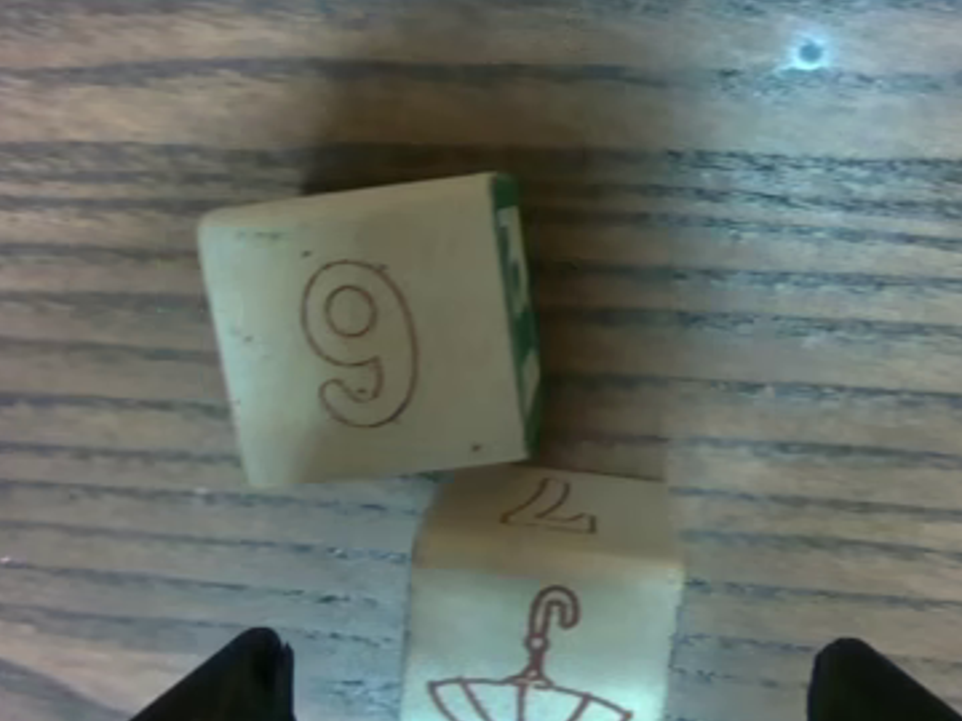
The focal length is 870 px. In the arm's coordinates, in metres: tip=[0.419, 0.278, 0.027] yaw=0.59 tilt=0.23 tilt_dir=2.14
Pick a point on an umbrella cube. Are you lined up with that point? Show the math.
Umbrella cube: pixel (535, 663)
Where the gripper would land: (572, 671)
Error right in the image ~ -0.004 m
Error up in the image ~ 0.001 m
Image right, in the arm's axes = (cos(yaw), sin(yaw)) = (cos(0.59), sin(0.59)) = (0.831, 0.556)
Image up, in the arm's axes = (-sin(yaw), cos(yaw)) = (-0.556, 0.831)
Move = error right * image right + error up * image up = -0.004 * (0.831, 0.556) + 0.001 * (-0.556, 0.831) = (-0.004, -0.001) m
New position = tip + move = (0.419, 0.278) + (-0.004, -0.001) = (0.415, 0.277) m
Length of the move = sqrt((-0.004)**2 + (-0.001)**2) = 0.004 m
Lined up (within 0.02 m)? 0.004 < 0.02, so yes
